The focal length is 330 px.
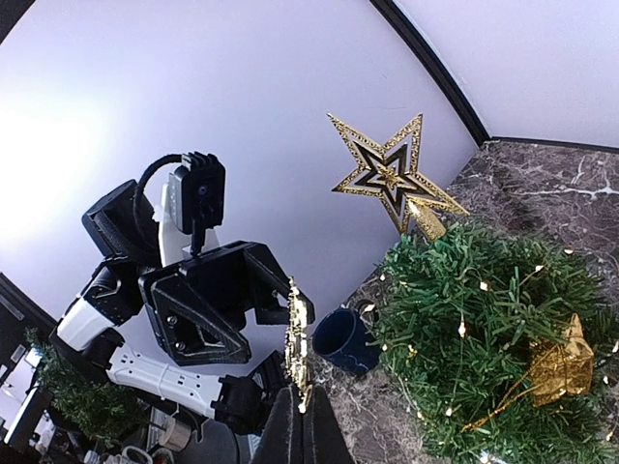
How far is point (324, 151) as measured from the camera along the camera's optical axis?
651 mm

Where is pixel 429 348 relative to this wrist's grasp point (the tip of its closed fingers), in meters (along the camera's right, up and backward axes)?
(0.072, -0.013, -0.076)

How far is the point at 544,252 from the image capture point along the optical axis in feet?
0.52

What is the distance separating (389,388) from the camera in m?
0.45

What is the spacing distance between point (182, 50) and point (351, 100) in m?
0.35

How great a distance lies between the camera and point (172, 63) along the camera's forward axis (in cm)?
53.9

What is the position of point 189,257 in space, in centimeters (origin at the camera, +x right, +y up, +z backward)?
(-8.4, -1.9, -24.1)

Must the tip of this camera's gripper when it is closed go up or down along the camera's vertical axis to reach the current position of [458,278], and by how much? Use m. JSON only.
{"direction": "up", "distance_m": 0.029}

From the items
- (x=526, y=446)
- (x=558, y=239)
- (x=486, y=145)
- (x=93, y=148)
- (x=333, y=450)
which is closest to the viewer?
(x=333, y=450)

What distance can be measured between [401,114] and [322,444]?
2.341 feet

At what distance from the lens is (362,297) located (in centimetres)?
65.5

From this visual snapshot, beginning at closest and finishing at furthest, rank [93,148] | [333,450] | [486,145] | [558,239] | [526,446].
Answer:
1. [333,450]
2. [526,446]
3. [558,239]
4. [93,148]
5. [486,145]

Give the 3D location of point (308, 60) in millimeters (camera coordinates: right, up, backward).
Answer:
(15, 342, -598)

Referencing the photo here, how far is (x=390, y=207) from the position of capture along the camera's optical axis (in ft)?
0.65

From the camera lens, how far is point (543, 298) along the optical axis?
143 mm

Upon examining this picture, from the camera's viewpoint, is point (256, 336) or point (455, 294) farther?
point (256, 336)

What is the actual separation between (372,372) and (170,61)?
659mm

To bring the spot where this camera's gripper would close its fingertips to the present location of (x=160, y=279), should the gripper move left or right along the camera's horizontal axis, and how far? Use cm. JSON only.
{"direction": "left", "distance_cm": 9.6}

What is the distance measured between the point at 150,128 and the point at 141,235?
1.251 feet

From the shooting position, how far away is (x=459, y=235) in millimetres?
164

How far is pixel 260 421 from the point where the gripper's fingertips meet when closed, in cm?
48.8

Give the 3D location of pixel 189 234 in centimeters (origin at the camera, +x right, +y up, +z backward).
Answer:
(-8.3, -0.1, -23.7)

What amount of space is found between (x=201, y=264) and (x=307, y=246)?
46.7cm

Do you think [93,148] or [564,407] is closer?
[564,407]

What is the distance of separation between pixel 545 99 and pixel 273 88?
0.53 m

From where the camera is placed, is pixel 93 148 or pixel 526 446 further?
pixel 93 148

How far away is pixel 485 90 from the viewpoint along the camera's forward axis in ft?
1.94
